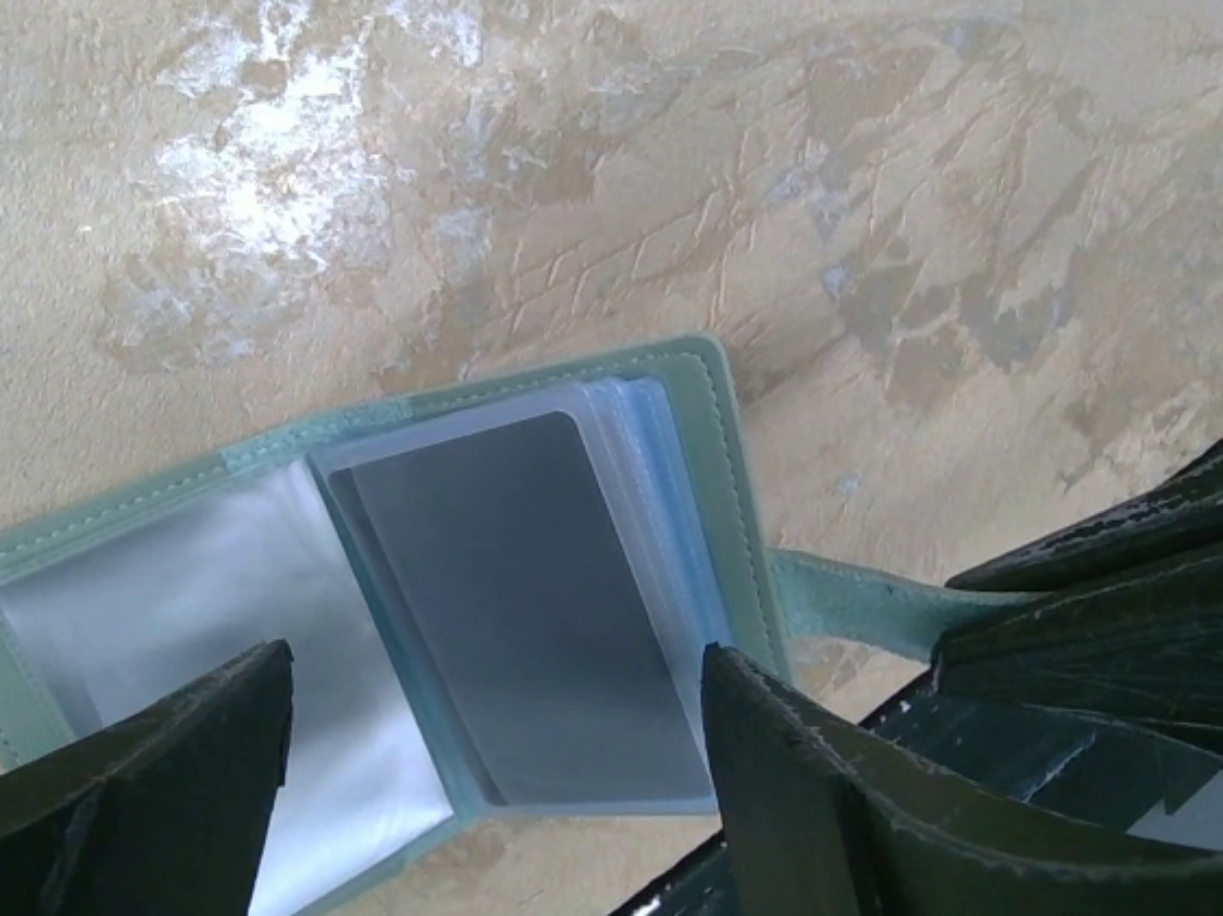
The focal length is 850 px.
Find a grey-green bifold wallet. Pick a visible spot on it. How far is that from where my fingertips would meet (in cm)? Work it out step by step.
Where the fingertips would meet: pixel (493, 660), depth ≈ 14.8 cm
Grey-green bifold wallet: pixel (495, 566), depth ≈ 15.8 cm
Forward = object depth − fingertip depth = 15.8 − 14.8 = 1.0 cm
Right of the fingertips ≈ 0.0 cm
Down from the fingertips ≈ -1.6 cm
Distance = √(forward² + right² + down²) = √(1.0² + 0.0² + (-1.6)²) = 1.9 cm
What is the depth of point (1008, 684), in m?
0.128
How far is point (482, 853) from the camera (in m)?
0.208
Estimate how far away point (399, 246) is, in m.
0.169
